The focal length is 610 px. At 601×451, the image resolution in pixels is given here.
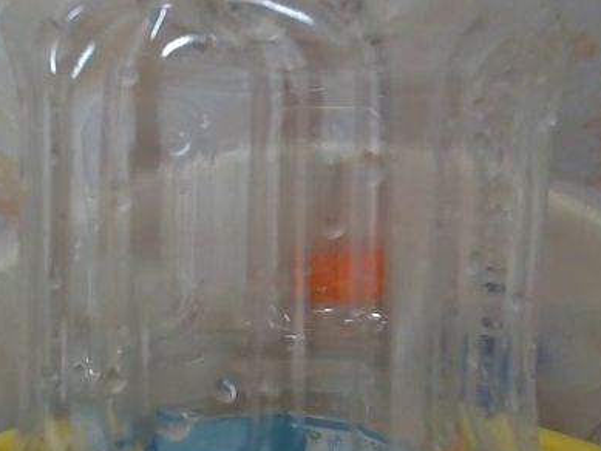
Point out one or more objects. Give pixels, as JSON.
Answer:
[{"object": "bottle", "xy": [281, 235]}]

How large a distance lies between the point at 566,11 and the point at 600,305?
171 mm

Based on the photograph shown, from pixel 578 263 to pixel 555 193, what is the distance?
0.024 m

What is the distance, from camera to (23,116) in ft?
0.879

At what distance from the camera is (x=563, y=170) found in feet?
1.349

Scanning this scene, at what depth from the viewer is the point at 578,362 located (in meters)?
0.214

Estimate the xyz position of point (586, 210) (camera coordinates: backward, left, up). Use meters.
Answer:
(-0.178, -0.082, 0.004)

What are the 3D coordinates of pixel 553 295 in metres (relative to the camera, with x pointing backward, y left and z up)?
(-0.207, -0.085, -0.024)

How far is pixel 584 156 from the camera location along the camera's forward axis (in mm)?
405

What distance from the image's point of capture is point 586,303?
196 millimetres

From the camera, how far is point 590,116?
371mm

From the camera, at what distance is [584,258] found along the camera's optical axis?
0.186 m

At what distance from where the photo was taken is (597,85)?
34.9cm
